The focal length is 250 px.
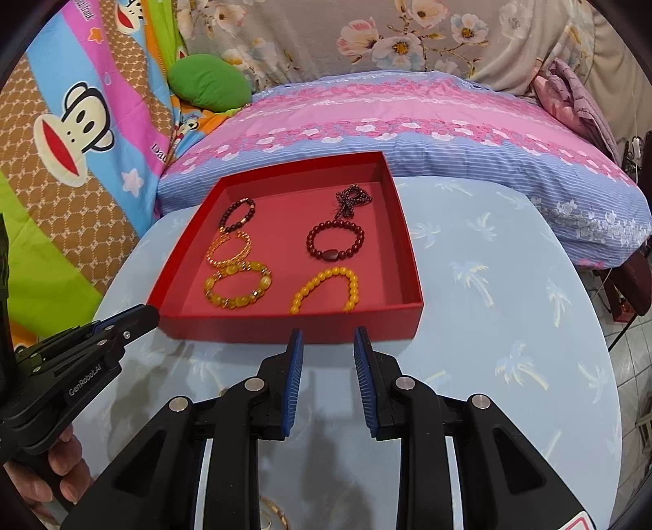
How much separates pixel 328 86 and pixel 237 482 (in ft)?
3.399

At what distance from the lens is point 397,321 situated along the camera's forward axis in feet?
0.538

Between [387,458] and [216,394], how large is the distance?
0.145 metres

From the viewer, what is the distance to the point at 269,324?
0.573ft

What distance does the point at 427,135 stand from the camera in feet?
1.195

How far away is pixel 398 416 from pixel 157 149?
2.161 ft

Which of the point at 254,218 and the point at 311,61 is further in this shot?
the point at 311,61

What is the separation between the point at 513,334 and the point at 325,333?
15.9 cm

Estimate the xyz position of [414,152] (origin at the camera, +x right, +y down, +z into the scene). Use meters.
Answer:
(0.135, -0.188, 0.343)

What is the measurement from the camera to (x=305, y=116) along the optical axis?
516mm

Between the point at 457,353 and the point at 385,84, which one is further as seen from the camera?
the point at 385,84

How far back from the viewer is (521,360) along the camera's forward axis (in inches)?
5.95

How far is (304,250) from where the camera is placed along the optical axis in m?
0.274

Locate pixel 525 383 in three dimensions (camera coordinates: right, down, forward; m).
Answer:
(0.155, 0.086, 0.138)

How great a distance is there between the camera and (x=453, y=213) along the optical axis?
27.0cm

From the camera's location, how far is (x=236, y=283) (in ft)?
0.848

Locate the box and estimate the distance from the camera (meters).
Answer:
[245, 326], 0.181 meters

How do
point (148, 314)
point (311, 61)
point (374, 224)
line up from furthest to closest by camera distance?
point (311, 61) → point (374, 224) → point (148, 314)
